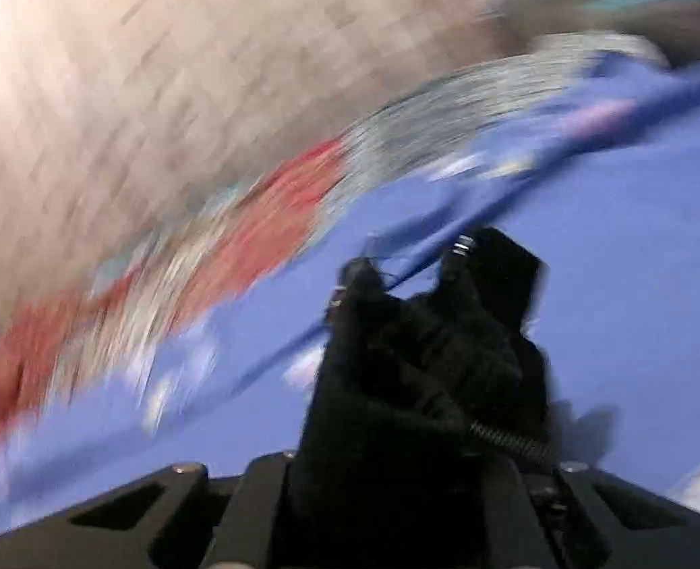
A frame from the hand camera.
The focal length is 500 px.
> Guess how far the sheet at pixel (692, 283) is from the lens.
About 21.3 cm from the camera.
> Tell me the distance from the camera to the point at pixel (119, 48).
Roughly 119.0 cm.
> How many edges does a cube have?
Twelve edges
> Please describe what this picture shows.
A gripper is at a dark, bunched-up fabric item with a zipper, above a blue cloth with pale patterns, while red, grey and beige areas appear blurred in the background.
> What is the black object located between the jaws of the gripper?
It appears to be a black fabric item with a zipper.
